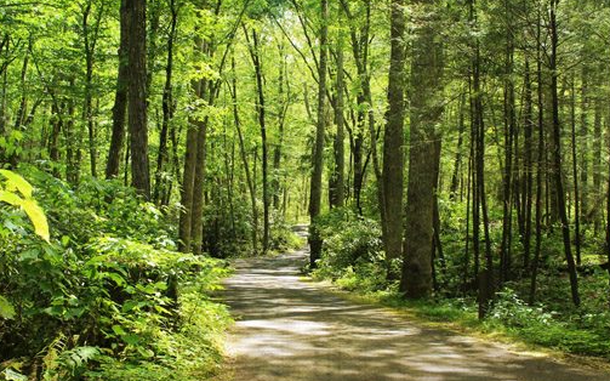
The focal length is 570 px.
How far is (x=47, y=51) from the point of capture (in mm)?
22731

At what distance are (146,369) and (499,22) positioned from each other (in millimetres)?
9371

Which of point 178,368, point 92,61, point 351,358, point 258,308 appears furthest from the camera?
point 92,61

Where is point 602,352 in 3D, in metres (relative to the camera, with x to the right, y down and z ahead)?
(4.11, 2.24, 7.95)

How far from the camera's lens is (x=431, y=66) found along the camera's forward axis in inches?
495

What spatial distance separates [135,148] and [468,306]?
8.41 meters

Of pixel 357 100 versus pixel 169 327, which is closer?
pixel 169 327

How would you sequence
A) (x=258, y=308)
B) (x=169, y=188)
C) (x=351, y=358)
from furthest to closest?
(x=169, y=188)
(x=258, y=308)
(x=351, y=358)

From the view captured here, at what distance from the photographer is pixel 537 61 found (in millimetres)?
11380

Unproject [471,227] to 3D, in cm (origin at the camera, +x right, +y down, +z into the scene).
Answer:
(662, 148, 2296)

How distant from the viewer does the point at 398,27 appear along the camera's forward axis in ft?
52.2

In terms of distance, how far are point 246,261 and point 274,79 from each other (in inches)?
658

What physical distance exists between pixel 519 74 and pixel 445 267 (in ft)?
26.4

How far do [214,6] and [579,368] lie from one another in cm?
1651

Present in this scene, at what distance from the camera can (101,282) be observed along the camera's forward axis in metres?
5.39

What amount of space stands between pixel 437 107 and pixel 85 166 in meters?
21.3

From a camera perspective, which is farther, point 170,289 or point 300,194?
point 300,194

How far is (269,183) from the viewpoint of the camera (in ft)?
141

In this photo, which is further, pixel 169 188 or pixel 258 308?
pixel 169 188

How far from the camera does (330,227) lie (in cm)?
2416

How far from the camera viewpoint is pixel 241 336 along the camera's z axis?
30.1 feet

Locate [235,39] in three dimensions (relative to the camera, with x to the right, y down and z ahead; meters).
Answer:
(-3.82, -8.32, 31.88)

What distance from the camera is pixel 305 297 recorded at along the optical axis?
15.4 m
